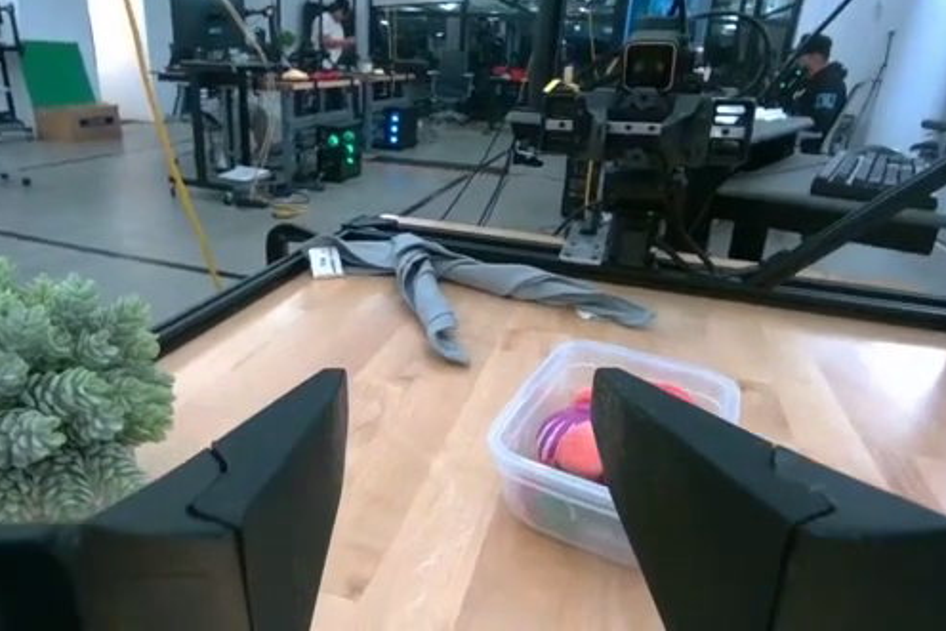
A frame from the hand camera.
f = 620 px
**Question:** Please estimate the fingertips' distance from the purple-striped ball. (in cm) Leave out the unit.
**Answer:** 27.8

